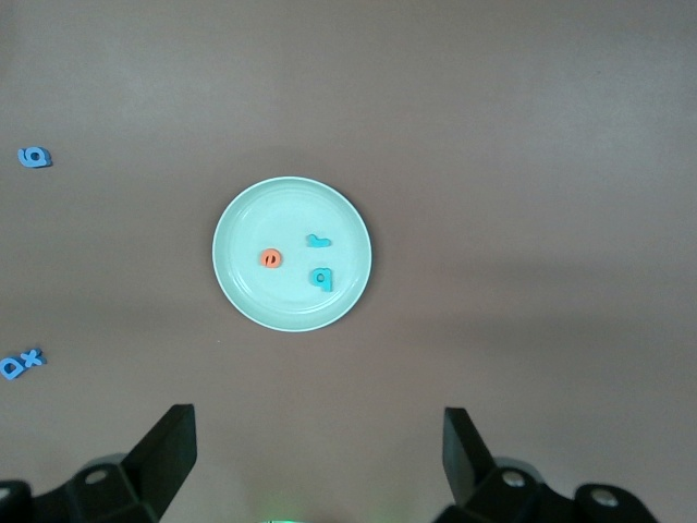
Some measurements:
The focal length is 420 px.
- How much should the end effector move right or left, up or down, and forward or back to get to the round pale mint-green shallow plate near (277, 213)?
- It's 3.1 inches left, 3.1 inches up and 15.1 inches forward.
